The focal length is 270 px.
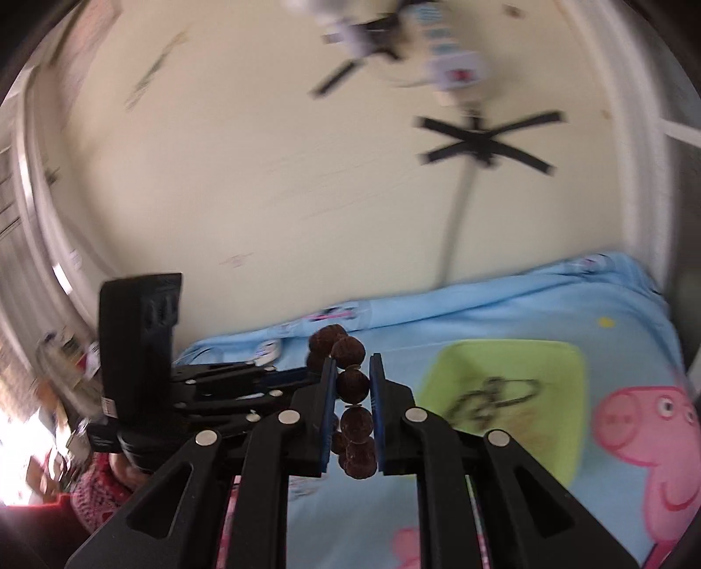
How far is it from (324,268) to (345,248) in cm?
5.7

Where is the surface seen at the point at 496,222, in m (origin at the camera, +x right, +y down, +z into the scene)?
(0.205, -0.106, 0.331)

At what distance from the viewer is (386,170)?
0.34m

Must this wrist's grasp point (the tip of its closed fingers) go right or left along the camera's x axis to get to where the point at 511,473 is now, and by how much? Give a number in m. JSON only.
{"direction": "right", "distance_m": 0.038}

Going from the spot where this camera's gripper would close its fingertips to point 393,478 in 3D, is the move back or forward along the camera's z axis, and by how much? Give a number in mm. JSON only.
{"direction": "forward", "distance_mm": 105}

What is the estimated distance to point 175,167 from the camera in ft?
1.34

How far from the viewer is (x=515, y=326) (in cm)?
32.2

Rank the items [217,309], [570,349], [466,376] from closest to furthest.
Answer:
[570,349], [466,376], [217,309]

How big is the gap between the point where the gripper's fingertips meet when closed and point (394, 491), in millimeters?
191

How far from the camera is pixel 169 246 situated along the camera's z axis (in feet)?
1.76

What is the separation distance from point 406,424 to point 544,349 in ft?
0.77

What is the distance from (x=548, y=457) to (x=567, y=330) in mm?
180

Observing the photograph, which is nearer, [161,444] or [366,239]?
[161,444]

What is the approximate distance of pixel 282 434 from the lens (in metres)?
0.07

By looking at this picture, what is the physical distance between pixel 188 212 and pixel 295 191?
264mm

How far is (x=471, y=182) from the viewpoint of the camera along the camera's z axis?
0.31 meters

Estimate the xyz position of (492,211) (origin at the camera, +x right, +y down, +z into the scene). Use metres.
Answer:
(0.196, -0.119, 0.324)

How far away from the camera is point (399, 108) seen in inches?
11.00

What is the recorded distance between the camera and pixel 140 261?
59.8 centimetres

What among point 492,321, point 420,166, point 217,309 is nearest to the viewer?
point 420,166

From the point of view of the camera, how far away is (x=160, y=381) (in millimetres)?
108

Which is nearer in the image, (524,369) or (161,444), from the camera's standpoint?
(161,444)

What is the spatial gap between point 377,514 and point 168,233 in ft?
2.17

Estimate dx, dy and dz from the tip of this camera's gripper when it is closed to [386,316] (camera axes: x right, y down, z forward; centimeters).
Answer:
(5.6, -0.5, 31.0)

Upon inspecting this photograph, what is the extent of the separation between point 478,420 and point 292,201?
39.5 cm

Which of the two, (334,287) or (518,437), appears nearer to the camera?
(518,437)

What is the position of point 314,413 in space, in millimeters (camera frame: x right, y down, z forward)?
(-11, 35, 76)
